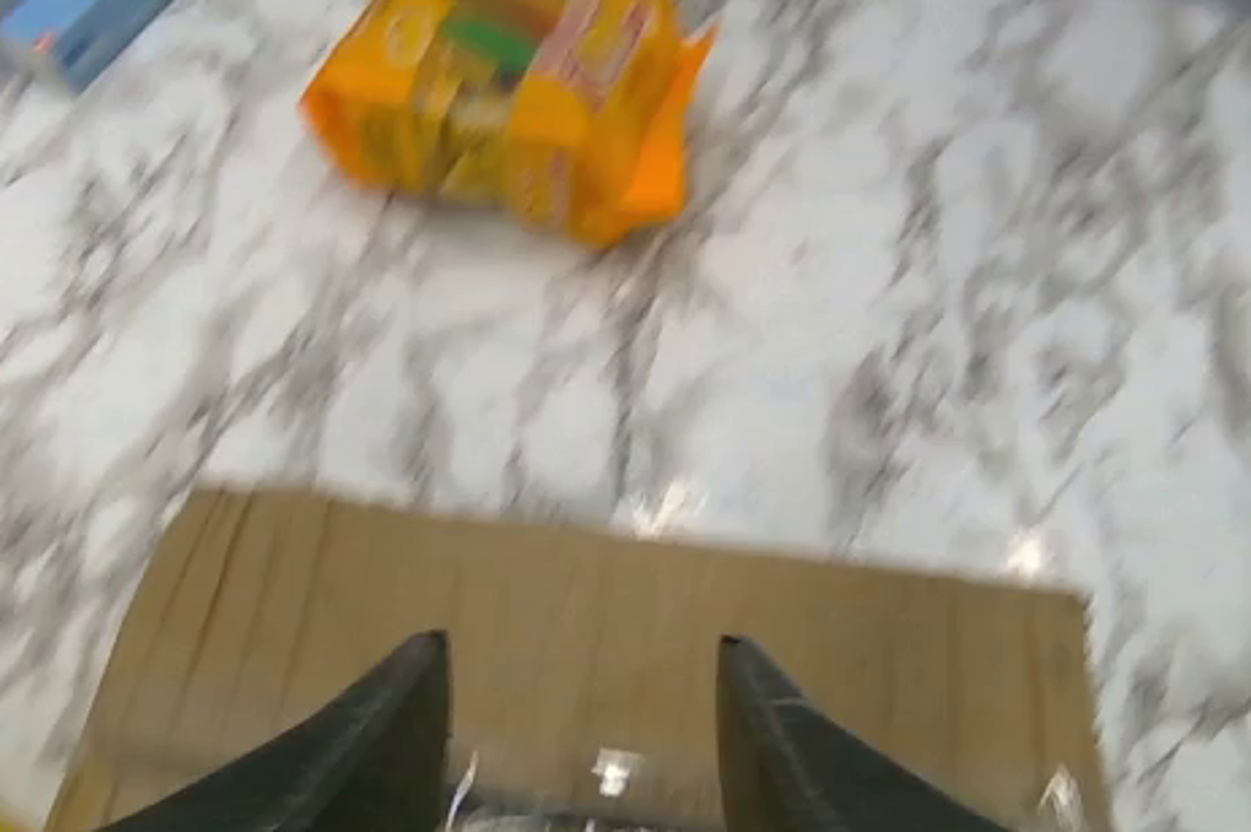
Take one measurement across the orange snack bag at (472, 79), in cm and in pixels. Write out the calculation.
Physical span: about 17.0 cm
Opposite edges: (331, 54), (682, 116)
Apparent span = sqrt((682 - 331)^2 + (116 - 54)^2) = 356 px
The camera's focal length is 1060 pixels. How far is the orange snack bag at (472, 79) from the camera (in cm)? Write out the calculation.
Distance from the camera = focal length * physical span / apparent span = 1060 * 17.0 / 356 = 50.6 cm
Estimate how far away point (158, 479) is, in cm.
48.3
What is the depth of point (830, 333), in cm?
51.9
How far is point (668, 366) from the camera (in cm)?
51.0
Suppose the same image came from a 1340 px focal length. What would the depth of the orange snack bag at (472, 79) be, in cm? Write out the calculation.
Distance from the camera = focal length * physical span / apparent span = 1340 * 17.0 / 356 = 64.0 cm
